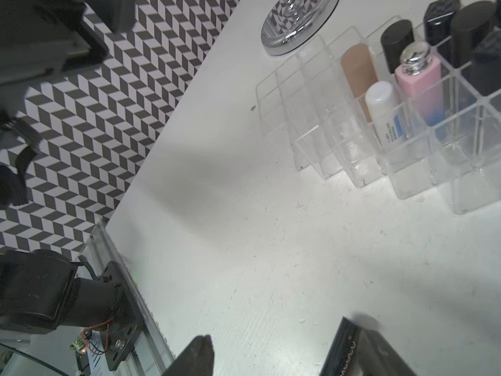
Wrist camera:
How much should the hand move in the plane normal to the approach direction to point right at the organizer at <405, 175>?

10.4 cm right, then 2.3 cm up.

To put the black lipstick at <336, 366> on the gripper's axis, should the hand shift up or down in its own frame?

Down.

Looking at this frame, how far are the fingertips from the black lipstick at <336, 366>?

9.1 cm.

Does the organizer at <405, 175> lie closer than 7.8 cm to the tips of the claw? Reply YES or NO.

NO.

